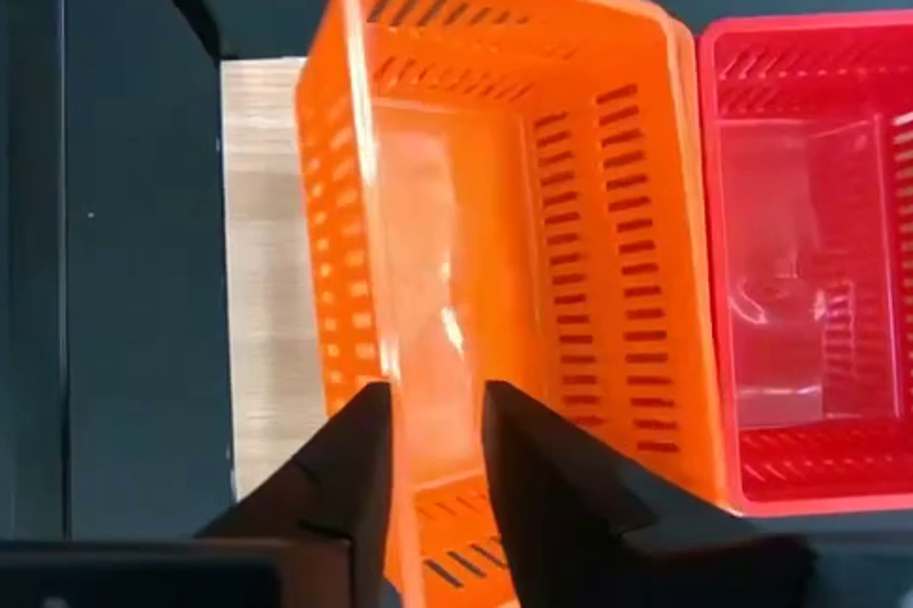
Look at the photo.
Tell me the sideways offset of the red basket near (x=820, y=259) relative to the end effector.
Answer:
0.177 metres to the right to line up with the red basket near (x=820, y=259).
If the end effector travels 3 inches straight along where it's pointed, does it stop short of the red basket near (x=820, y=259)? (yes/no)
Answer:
yes
